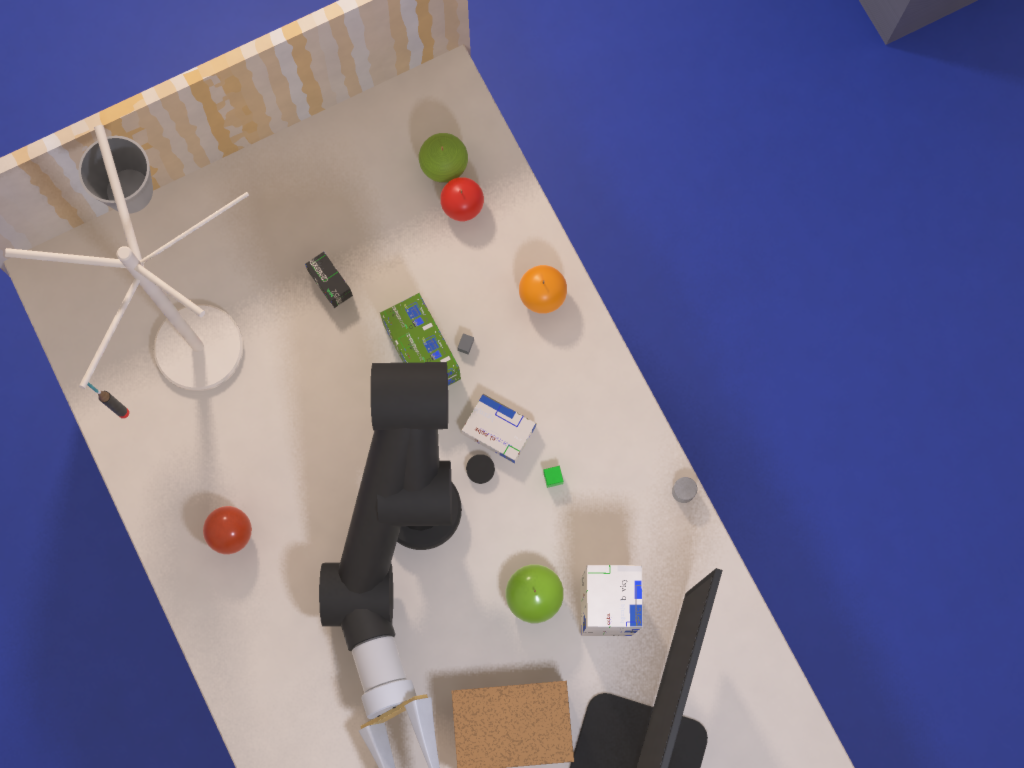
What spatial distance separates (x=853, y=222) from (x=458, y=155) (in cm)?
98.4

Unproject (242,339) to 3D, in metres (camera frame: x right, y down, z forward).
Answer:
(-0.388, -0.064, 2.310)

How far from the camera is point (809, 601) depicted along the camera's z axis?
111.81 inches

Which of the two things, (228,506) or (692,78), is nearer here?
(228,506)

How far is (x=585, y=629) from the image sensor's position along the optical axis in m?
2.096

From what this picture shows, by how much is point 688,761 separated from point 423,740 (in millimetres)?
374

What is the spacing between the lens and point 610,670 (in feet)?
7.270

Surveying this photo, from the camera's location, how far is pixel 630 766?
217.8 cm

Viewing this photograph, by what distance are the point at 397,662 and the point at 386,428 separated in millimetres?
339

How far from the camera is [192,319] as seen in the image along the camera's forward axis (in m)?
2.308

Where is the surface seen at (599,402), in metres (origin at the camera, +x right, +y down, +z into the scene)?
(0.125, 0.026, 2.297)

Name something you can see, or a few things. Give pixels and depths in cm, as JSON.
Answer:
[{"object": "box", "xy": [498, 428], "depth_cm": 226.1}, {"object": "cylinder", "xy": [684, 490], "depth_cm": 224.1}]

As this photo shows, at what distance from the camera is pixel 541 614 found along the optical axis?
2.171 m

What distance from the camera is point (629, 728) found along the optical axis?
7.183 ft

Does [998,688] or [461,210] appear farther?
[998,688]

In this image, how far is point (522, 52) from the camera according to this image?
120.59 inches

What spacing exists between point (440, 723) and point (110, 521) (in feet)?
3.074

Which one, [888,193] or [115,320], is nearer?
[115,320]
